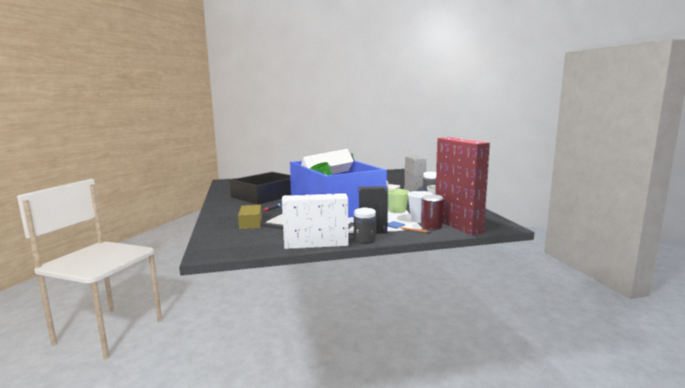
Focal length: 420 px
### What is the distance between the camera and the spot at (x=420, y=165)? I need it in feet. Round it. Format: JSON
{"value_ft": 6}

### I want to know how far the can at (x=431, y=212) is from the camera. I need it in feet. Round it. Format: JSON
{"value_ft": 5}

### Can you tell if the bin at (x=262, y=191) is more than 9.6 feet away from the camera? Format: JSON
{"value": false}

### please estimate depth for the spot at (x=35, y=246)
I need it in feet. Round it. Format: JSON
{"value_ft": 7}

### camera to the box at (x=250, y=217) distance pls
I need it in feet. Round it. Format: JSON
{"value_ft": 5}

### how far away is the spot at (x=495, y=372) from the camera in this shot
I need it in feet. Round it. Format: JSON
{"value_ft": 7}

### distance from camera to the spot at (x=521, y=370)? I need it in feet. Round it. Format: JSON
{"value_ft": 7}

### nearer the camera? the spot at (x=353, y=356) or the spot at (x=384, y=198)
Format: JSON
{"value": "spot at (x=384, y=198)"}

